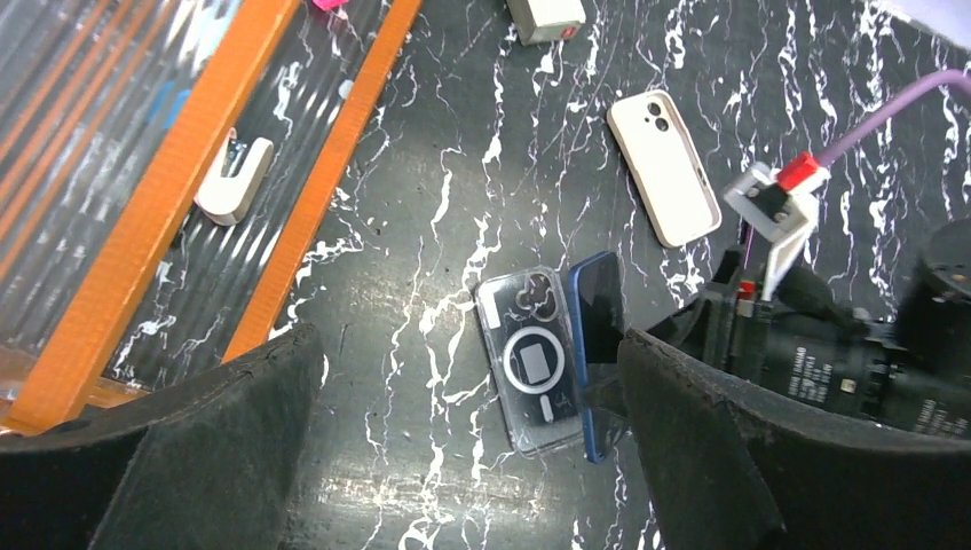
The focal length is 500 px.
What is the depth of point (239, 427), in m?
0.099
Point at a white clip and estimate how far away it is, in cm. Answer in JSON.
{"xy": [233, 179], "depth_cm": 33.0}
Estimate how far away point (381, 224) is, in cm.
39.9
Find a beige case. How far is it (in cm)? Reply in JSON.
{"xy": [663, 167], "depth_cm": 48.6}
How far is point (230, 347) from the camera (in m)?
0.333
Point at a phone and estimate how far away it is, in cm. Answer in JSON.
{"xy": [595, 331], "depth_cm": 33.9}
